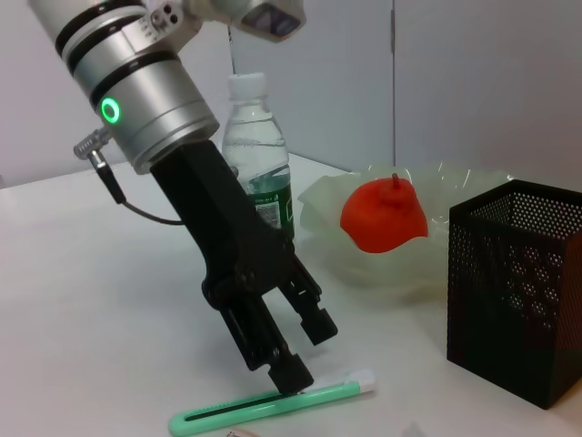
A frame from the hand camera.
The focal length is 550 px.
What depth does the camera see pixel (230, 63) at, in centimeters? Leave out the unit.

98.0

What depth does the camera see pixel (399, 36) at, in centimeters? Leave out the unit.

63.2

What depth does the camera see the bottle @ (256, 163) at, in centimeters? Leave out the unit.

46.7

What depth does the camera see pixel (503, 118) at, in centimeters? Leave out the unit.

54.8

What depth does the camera see the orange @ (384, 215) at, in centimeters? Leave out the unit.

50.1

What depth does the camera see the fruit plate @ (473, 185) at, in centimeters? Leave out the unit.

56.6

Depth estimate for pixel (10, 412), please. (in centimeters) Leave out the unit.

36.0

